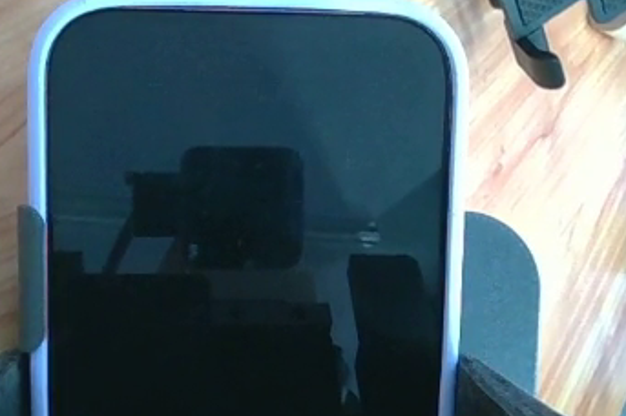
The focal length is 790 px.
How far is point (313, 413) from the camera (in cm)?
13.3
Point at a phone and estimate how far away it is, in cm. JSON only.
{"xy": [249, 112], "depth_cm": 12.7}
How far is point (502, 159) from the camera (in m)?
0.334
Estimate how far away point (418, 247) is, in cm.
13.2
